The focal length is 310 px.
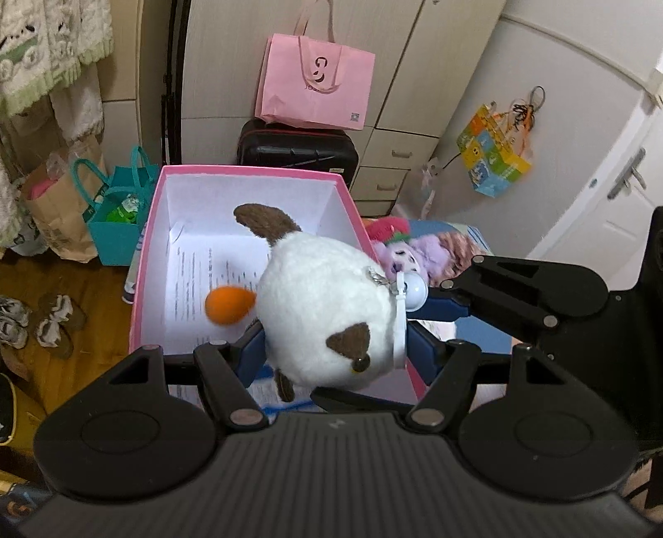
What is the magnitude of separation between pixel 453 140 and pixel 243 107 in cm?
84.2

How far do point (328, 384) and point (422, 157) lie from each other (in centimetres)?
131.3

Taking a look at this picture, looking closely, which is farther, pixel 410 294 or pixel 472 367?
pixel 410 294

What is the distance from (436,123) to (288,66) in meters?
0.690

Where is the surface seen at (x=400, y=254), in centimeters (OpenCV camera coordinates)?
(8.5, -0.1, 39.3)

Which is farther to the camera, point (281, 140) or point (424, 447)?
point (281, 140)

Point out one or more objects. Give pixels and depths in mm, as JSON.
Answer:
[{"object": "pink box", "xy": [143, 265], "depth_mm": 206}, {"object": "plush toy", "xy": [327, 315], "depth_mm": 125}]

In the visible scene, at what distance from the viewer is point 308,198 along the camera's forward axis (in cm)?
35.8

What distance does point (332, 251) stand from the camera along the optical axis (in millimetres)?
142

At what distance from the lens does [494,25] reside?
79.9 centimetres

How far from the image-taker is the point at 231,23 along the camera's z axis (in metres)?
0.631

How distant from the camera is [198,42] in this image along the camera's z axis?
64.1cm

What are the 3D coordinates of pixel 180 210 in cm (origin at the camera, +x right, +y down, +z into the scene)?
(-17.6, -5.2, 32.2)

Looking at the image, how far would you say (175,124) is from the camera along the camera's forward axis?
82.4 centimetres

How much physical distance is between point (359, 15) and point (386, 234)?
2.457 ft

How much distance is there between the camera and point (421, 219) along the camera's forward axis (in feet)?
4.316

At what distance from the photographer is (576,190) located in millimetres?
666

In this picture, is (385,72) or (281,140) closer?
(281,140)
